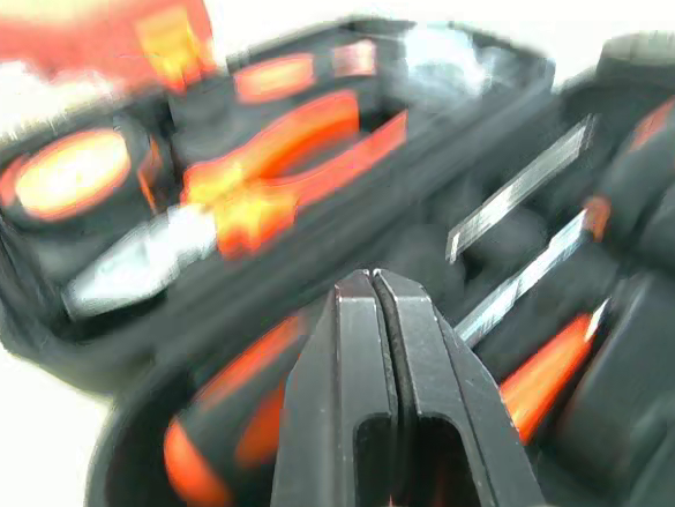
What is the depth value of the spot at pixel x=602, y=200 in inches? Answer in a sentence. The estimated depth of the spot at pixel x=602, y=200 from the camera is 5.7 inches.
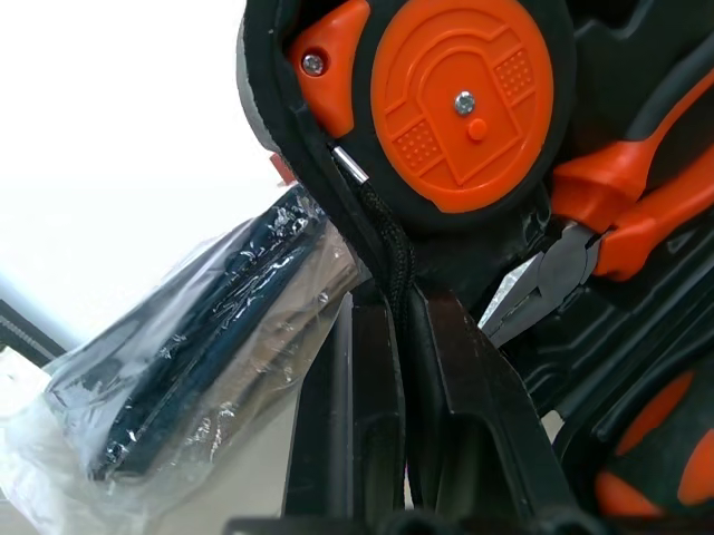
What is the depth value of the spot at pixel x=105, y=468 in inches? Answer in a sentence. The estimated depth of the spot at pixel x=105, y=468 from the camera is 8.9 inches.
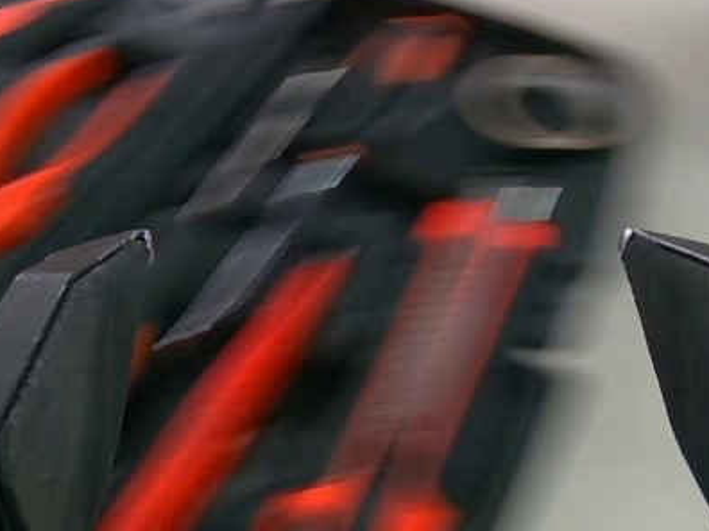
What is the depth value of the spot at pixel x=346, y=456 in inches? Answer in a sentence. The estimated depth of the spot at pixel x=346, y=456 from the camera is 7.4 inches.
